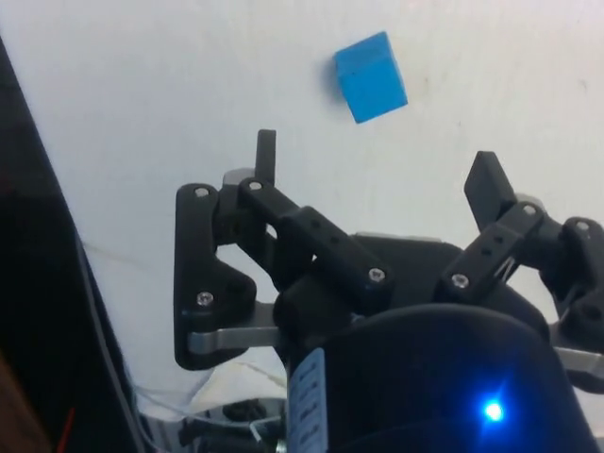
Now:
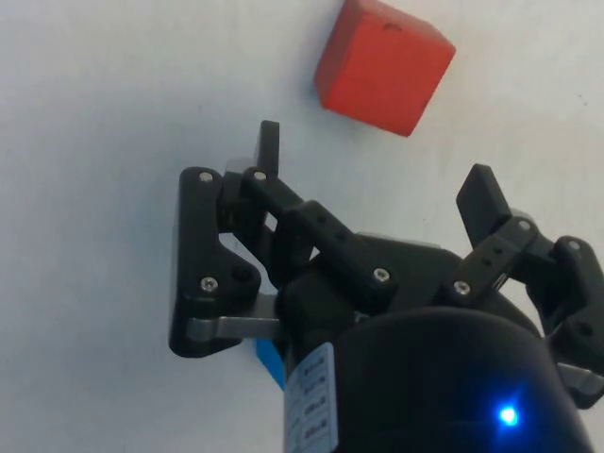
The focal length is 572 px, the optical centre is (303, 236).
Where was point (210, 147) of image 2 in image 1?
out of view
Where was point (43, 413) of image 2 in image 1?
[164, 141]
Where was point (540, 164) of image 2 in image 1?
out of view
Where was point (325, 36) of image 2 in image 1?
out of view
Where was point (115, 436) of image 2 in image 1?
[215, 169]
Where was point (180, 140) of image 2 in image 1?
out of view
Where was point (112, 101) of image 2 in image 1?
out of view
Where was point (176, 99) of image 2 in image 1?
out of view
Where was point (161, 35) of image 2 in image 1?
out of view
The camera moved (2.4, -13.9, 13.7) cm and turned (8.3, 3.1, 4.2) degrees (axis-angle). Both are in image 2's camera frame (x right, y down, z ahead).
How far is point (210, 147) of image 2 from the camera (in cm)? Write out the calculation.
Same point in image 1: out of view, so can't triangulate
Depth: about 34.4 cm
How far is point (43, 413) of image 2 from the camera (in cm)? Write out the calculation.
Same point in image 1: (164, 141)
Lens distortion: small
Corrected for the turn = (164, 141) rotated by (-8.3, -3.1, -4.2) degrees = (129, 235)
Shift in y = 235 - 413 = -178 px
Pixels from centre = 235 - 236 = -1 px
Depth = (focal length * move down - pixels from centre * move ahead) / shift = (572 * (-13.9) - (-1) * 13.7) / (-178) = (-7950.8 - (-13.7)) / (-178) = -7937.1 / (-178) = 44.6 cm
